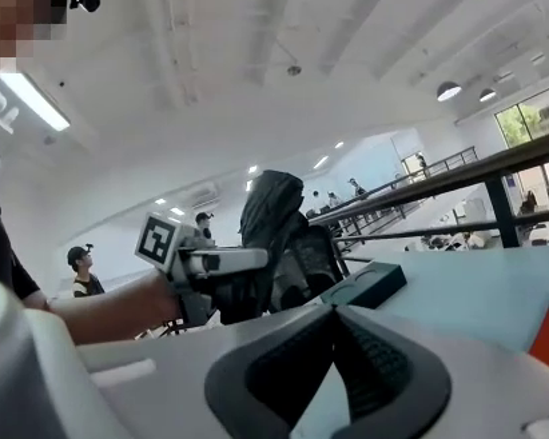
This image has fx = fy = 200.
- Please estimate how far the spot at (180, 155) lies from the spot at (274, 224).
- roughly 3.30 m
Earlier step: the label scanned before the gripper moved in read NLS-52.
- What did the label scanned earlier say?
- It read NLS-52.
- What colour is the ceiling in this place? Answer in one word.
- White
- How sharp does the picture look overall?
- The picture is rather soft and slightly blurry, with little fine detail in the background.
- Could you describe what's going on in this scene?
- A wide-angle view from a gripper shows its dark jaws at the bottom, close to a pale blue surface with a dark green block-like object on it. Someone's arm reaches in from the left beside a device carrying a black-and-white square marker. Behind them is a large indoor space with railings, ceiling lights and several people in the background.
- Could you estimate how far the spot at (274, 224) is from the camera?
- roughly 0.28 m
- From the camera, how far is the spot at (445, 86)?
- roughly 2.32 m
